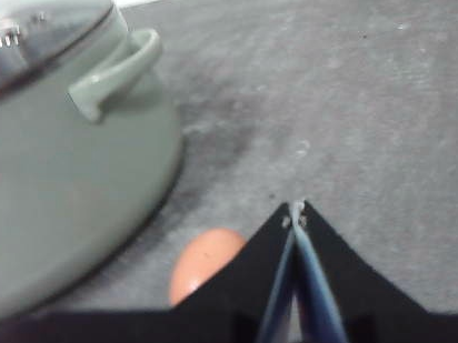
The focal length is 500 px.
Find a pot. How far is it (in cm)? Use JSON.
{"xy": [42, 153], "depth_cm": 27.8}
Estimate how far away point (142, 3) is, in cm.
91.5
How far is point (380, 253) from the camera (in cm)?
27.8
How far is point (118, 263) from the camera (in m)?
0.337
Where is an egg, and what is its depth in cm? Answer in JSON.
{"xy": [206, 261], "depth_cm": 26.2}
